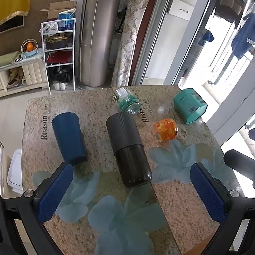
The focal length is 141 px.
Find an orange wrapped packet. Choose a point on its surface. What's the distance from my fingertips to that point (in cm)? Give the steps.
Where the fingertips would meet: at (133, 160), depth ≈ 13.1 cm
Orange wrapped packet: at (165, 130), depth ≈ 37.3 cm
Forward = object depth − fingertip depth = 37.3 − 13.1 = 24.2 cm
Right of the fingertips ≈ 8.7 cm
Down from the fingertips ≈ -1.6 cm
Straight-line distance = √(forward² + right² + down²) = √(24.2² + 8.7² + (-1.6)²) = 25.8 cm
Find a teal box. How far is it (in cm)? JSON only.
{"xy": [190, 105], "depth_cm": 43.2}
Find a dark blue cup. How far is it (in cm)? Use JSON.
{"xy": [69, 138], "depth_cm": 28.8}
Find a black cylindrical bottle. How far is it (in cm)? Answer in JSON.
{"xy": [129, 150], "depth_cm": 29.7}
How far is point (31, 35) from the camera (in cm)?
101.7
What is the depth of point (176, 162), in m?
0.38
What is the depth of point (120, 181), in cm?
31.4
